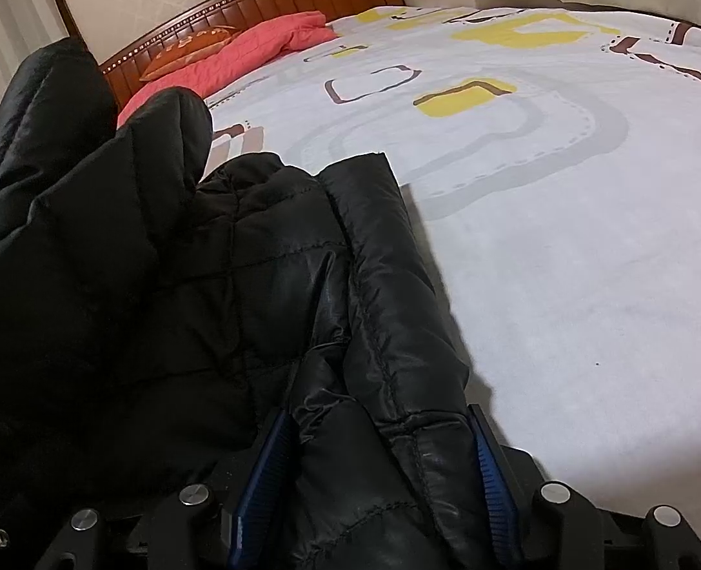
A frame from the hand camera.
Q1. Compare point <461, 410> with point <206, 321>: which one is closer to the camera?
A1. point <461, 410>

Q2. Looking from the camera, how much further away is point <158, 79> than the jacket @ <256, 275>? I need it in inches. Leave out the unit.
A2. 39.3

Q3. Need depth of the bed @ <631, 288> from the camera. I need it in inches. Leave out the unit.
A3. 4.7

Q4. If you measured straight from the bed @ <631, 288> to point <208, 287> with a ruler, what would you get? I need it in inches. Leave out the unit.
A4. 6.0

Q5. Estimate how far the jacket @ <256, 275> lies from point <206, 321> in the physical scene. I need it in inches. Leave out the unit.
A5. 0.9

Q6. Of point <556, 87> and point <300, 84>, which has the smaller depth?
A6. point <556, 87>

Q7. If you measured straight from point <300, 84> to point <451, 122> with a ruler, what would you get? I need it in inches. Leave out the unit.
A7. 15.6

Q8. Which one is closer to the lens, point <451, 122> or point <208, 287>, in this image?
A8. point <208, 287>

